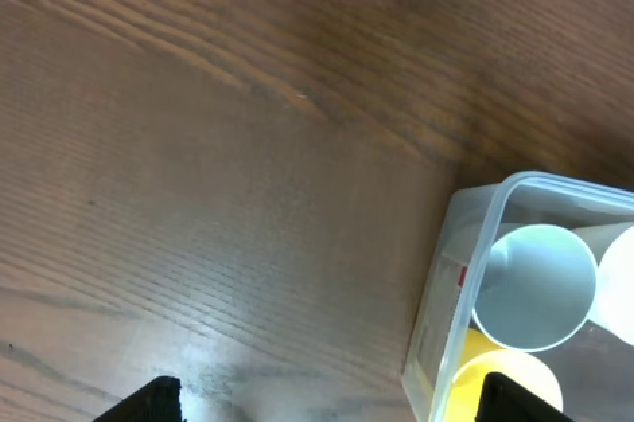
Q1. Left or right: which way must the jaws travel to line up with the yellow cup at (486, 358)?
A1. right

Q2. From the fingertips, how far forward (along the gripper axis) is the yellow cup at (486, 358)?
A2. 149mm

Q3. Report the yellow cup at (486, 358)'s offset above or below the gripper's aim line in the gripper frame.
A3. down 118mm

